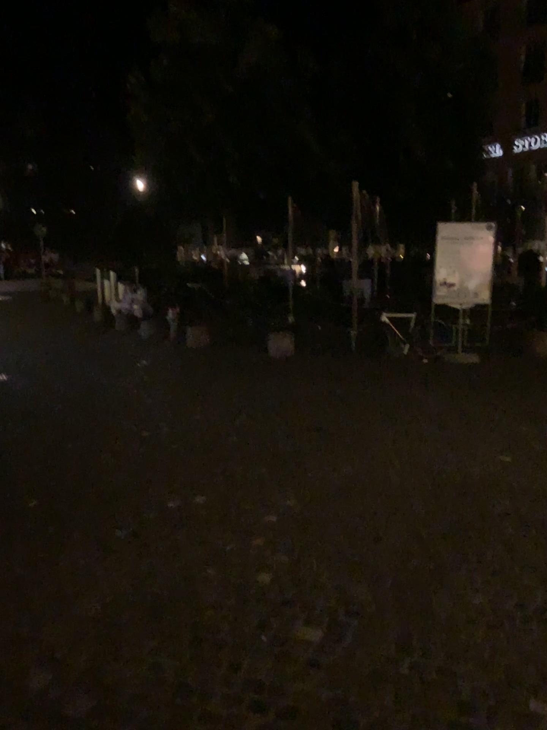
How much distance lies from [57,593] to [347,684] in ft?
5.33

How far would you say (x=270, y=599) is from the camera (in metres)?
3.06

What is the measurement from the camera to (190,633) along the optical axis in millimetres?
2789

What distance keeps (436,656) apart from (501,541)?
1209mm

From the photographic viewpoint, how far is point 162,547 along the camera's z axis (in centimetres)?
368

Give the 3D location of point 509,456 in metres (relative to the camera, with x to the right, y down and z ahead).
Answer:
(1.89, 0.79, 4.84)

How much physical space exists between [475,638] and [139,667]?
146 cm

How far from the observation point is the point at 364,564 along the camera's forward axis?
3373 millimetres

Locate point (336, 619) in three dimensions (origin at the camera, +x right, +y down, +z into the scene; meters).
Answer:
(0.30, 1.23, 2.87)

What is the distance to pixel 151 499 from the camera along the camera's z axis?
14.5 feet

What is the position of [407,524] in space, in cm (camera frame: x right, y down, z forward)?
(85, 106, 385)

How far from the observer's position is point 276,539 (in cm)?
374

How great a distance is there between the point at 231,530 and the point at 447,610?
1463mm

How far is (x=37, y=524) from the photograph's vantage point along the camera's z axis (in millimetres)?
4066

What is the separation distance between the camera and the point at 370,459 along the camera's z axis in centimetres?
497

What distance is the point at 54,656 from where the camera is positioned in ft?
8.68
